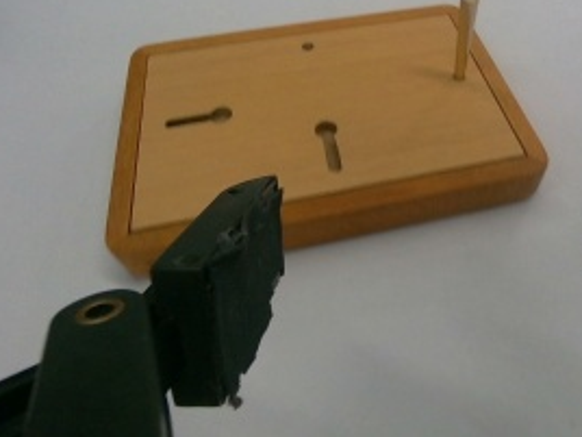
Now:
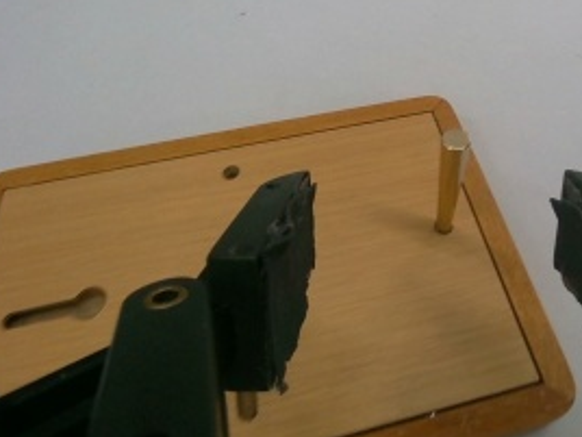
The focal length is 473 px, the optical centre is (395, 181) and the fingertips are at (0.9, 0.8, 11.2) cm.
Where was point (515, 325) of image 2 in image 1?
[508, 126]
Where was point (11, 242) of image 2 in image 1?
[160, 84]
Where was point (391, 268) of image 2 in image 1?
[423, 98]
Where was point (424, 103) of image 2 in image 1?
[442, 8]
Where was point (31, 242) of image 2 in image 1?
[174, 83]
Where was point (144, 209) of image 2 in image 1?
[250, 66]
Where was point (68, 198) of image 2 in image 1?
[195, 60]
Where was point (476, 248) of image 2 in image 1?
[482, 88]
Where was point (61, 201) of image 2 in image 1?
[190, 61]
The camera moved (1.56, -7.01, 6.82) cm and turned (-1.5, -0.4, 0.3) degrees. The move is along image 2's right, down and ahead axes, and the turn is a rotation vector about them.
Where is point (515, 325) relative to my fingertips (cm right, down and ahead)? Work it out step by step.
Same point in image 1: (508, 126)
Lens distortion: small
With the camera's turn undone = (508, 126) rotated by (1.5, 0.4, -0.3) degrees = (512, 113)
Disparity in y = 113 - 325 = -212 px
Pixels from centre = 113 - 181 = -68 px
Depth = (focal length × move down - pixels from centre × move ahead) / disparity = (473 × (-7.01) - (-68) × 6.82) / (-212) = (-3315.73 - (-463.76)) / (-212) = -2851.97 / (-212) = 13.5 cm
Right of the camera = (x - centre x) × depth / focal length = (515 - 395) × 13.5 / 473 = 3.4 cm
Down from the camera = (y - centre y) × depth / focal length = (325 - 181) × 13.5 / 473 = 4.1 cm
Offset = (right, down, depth) - fingertips = (3.4, 4.1, 13.5) - (0.9, 0.8, 11.2) = (2.5, 3.3, 2.3) cm
Would closing now pinch that exact spot? no
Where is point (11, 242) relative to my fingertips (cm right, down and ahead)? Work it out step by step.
Same point in image 1: (160, 84)
Lens distortion: small
With the camera's turn undone = (160, 84) rotated by (1.5, 0.4, -0.3) degrees = (162, 73)
Disparity in y = 73 - 242 = -169 px
Pixels from centre = 73 - 181 = -108 px
Depth = (focal length × move down - pixels from centre × move ahead) / disparity = (473 × (-7.01) - (-108) × 6.82) / (-169) = (-3315.73 - (-736.56)) / (-169) = -2579.17 / (-169) = 15.3 cm
Right of the camera ≈ -12.6 cm
Down from the camera ≈ 2.0 cm
Offset = (right, down, depth) - fingertips = (-12.6, 2.0, 15.3) - (0.9, 0.8, 11.2) = (-13.5, 1.2, 4.1) cm
Would closing now pinch that exact spot? no
